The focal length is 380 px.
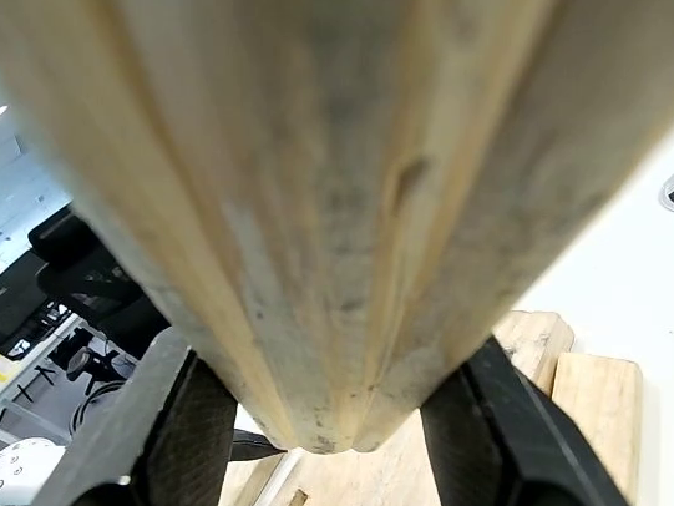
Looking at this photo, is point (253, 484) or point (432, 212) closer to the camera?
point (432, 212)

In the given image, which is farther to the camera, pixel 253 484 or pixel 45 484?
pixel 253 484

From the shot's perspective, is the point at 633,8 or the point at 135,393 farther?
the point at 135,393

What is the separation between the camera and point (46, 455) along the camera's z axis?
26.6cm

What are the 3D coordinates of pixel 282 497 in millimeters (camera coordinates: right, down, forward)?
(-39, 175, 255)

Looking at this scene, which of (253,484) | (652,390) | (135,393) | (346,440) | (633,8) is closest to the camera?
(633,8)

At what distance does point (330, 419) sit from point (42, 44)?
0.245 feet

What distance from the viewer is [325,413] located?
76 millimetres

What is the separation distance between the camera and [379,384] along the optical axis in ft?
0.221

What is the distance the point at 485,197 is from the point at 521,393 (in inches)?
1.37

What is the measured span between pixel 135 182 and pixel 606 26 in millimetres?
48

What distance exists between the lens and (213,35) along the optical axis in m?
0.035

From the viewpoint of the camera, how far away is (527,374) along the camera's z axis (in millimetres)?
216

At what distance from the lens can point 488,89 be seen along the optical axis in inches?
1.48

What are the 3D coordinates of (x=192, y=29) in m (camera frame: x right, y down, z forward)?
(-0.012, -0.019, 0.034)

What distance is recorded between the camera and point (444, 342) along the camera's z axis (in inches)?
2.34

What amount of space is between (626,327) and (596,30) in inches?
10.03

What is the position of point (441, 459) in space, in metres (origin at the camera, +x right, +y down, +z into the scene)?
(0.020, 0.039, 0.068)

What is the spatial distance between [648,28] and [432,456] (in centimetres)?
7.0

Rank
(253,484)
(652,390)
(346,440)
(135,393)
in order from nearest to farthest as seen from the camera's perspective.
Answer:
(135,393)
(346,440)
(652,390)
(253,484)

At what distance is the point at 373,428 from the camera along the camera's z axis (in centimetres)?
8.5

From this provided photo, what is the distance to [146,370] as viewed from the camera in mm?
62

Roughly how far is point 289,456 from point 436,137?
0.334 metres
